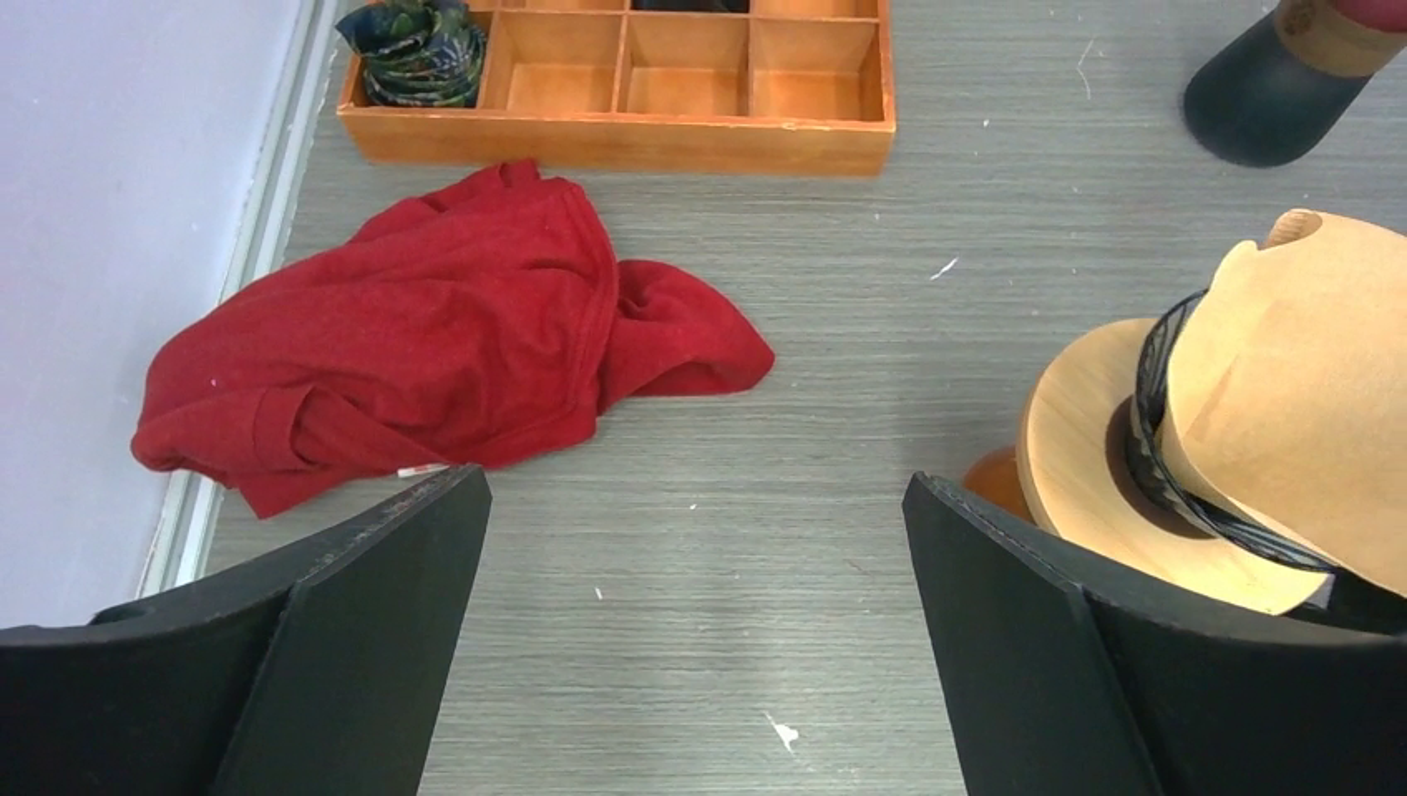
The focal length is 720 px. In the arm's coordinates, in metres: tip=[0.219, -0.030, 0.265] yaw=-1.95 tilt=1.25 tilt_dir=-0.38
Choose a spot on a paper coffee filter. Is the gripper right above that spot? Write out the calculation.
Paper coffee filter: at (1286, 365)
Spot straight below the gripper: (696, 611)
Error right in the picture ≈ 0.163 m
Error up in the picture ≈ 0.044 m
Picture right, in the arm's axes = (cos(yaw), sin(yaw)) = (cos(-1.95), sin(-1.95)) = (-0.370, -0.929)
Picture up, in the arm's axes = (-sin(yaw), cos(yaw)) = (0.929, -0.370)
Move = error right × picture right + error up × picture up = 0.163 × (-0.370, -0.929) + 0.044 × (0.929, -0.370) = (-0.019, -0.168) m
Target = tip + move = (0.219, -0.030) + (-0.019, -0.168) = (0.200, -0.198) m
Distance to move = √((-0.019)² + (-0.168)²) = 0.169 m
Lined up (within 0.02 m)? 0.169 ≥ 0.02, so no
